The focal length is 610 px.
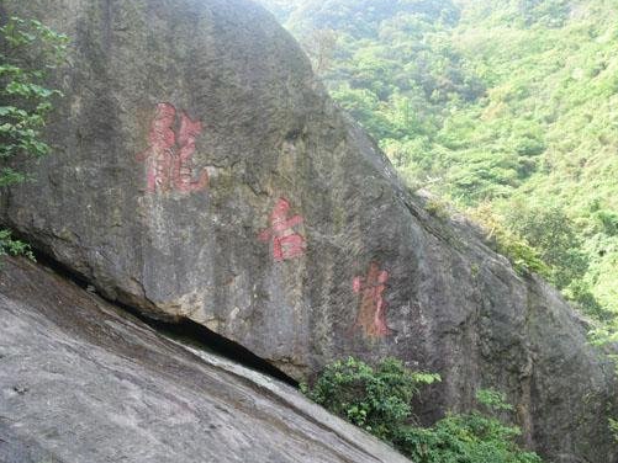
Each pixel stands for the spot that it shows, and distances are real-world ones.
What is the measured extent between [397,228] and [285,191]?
5.36ft

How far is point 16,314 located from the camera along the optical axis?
3.96 m

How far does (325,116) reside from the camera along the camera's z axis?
781 cm

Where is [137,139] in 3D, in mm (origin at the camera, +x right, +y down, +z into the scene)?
(-1784, -956, 6381)

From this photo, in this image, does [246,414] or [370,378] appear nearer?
[246,414]

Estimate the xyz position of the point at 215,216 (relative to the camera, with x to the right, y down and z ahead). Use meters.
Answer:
(-1.04, -0.17, 6.80)

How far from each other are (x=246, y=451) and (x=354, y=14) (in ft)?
174

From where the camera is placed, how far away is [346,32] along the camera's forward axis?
4860 cm

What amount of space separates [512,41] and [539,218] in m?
32.1

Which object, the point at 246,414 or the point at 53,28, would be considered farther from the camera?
the point at 53,28

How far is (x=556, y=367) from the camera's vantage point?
34.3ft

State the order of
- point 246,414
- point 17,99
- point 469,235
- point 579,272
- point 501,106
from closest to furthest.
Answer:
point 246,414
point 17,99
point 469,235
point 579,272
point 501,106

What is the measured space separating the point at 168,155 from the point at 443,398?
15.9 feet

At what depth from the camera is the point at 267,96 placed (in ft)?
23.7

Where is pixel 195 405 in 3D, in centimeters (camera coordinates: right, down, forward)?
(-76, 117, 411)

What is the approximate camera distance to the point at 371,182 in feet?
26.0

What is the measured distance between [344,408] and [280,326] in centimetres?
122

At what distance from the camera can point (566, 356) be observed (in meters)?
10.6

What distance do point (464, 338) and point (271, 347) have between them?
312 cm

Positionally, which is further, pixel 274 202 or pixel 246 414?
pixel 274 202

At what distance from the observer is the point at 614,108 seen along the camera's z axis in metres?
28.8

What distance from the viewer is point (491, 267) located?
9.91m

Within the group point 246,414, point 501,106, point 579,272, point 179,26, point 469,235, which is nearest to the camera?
point 246,414
